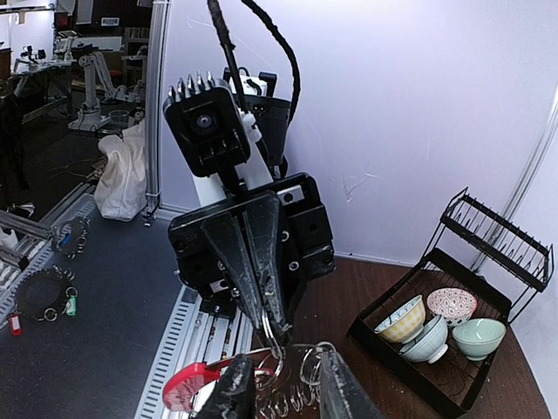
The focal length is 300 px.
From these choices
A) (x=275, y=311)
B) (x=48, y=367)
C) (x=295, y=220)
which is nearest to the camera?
(x=275, y=311)

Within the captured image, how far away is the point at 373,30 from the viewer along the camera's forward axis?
0.532 metres

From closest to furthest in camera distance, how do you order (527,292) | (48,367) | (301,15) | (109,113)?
(48,367)
(301,15)
(527,292)
(109,113)

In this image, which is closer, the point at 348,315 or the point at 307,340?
the point at 307,340

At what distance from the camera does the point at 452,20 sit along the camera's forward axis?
493 mm

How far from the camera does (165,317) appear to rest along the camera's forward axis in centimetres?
49.7

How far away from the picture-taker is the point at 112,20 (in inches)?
20.57

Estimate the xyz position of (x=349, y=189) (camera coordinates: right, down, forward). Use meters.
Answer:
(0.166, -0.043, 0.731)

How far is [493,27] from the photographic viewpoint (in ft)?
1.575

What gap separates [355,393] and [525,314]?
0.844m

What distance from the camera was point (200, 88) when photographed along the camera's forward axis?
0.129 metres

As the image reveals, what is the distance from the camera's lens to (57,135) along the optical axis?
2.673 metres

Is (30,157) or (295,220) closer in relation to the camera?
(295,220)

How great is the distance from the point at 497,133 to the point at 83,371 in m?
1.035

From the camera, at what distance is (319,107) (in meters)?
0.634

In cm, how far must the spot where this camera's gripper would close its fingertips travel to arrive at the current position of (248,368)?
1.8

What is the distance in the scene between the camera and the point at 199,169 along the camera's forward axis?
157 mm

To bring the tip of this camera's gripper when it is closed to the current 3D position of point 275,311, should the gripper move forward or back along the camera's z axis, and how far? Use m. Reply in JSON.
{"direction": "forward", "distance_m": 0.025}

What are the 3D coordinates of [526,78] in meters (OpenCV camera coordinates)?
(0.623, -0.329, 0.528)

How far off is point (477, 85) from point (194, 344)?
32.42 inches

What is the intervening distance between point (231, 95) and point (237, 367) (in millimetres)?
118

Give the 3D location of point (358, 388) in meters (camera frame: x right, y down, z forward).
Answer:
(0.020, 0.048, 0.067)

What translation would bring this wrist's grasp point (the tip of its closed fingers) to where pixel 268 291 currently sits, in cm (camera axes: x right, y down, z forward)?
(-0.8, -1.8, 3.1)

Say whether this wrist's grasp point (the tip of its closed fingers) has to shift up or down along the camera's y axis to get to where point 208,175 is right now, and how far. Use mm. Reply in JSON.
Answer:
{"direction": "up", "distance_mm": 72}

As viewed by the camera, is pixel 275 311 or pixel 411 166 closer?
pixel 275 311

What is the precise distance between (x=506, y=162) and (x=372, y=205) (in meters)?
0.418

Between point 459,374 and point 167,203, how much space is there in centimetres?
81.6
